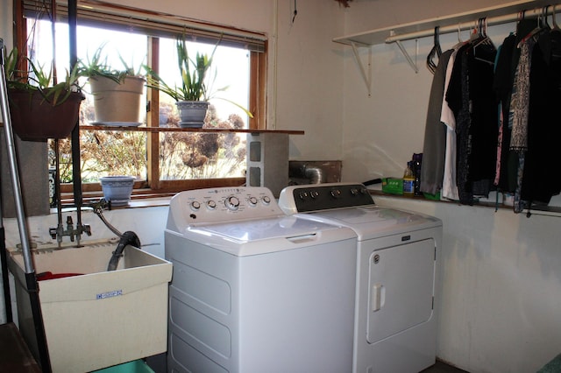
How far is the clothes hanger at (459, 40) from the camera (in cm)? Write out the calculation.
Edges: (461, 23), (457, 49)
Physical span ≈ 14.0 cm
Span in the image = sqrt((461 - 457)^2 + (49 - 23)^2) = 26 px
Focal length ≈ 460 px
Depth = focal length * physical span / span in the image = 460 * 14.0 / 26 = 247.7 cm
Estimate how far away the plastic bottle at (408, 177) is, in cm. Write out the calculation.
Edges: (408, 161), (408, 196)
Physical span ≈ 21.0 cm
Span in the image = 196 - 161 = 35 px
Depth = focal length * physical span / span in the image = 460 * 21.0 / 35 = 276.0 cm
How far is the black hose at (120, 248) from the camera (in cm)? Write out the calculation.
Edges: (106, 269), (140, 240)
Physical span ≈ 18.8 cm
Span in the image = sqrt((140 - 106)^2 + (269 - 240)^2) = 45 px
Depth = focal length * physical span / span in the image = 460 * 18.8 / 45 = 192.2 cm
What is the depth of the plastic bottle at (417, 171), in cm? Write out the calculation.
Edges: (417, 153), (416, 195)
Physical span ≈ 26.3 cm
Span in the image = sqrt((417 - 416)^2 + (195 - 153)^2) = 42 px
Depth = focal length * physical span / span in the image = 460 * 26.3 / 42 = 288.0 cm
